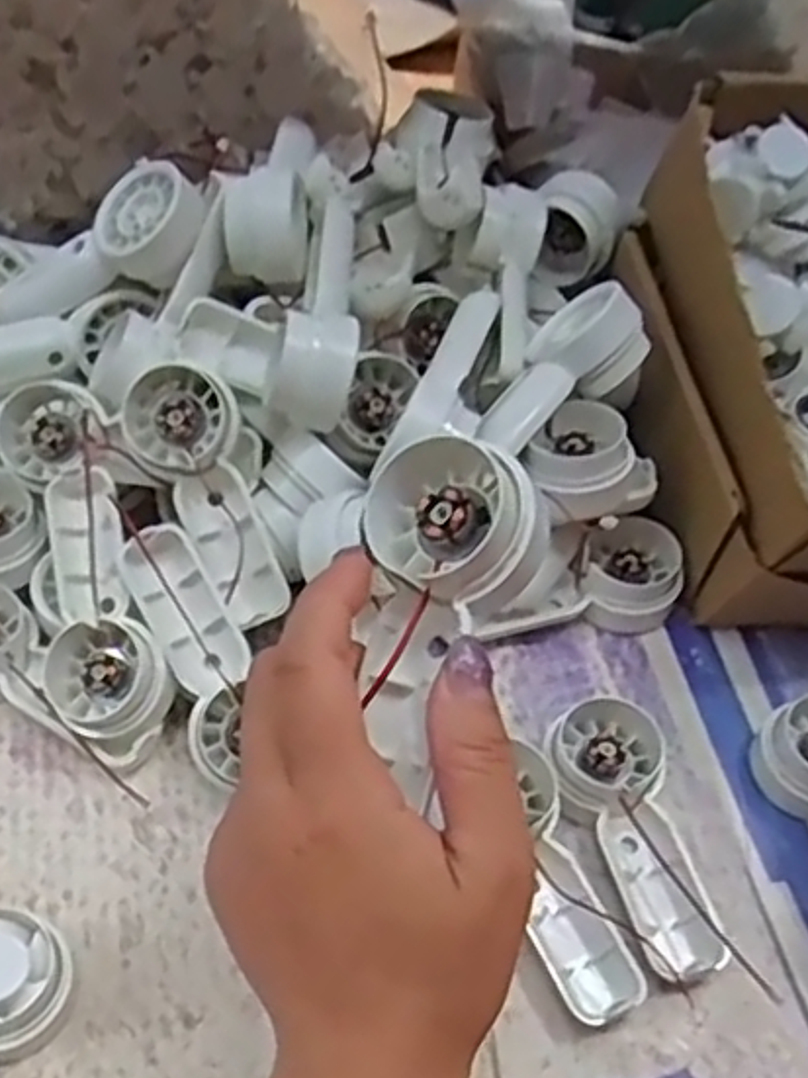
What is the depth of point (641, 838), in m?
0.406
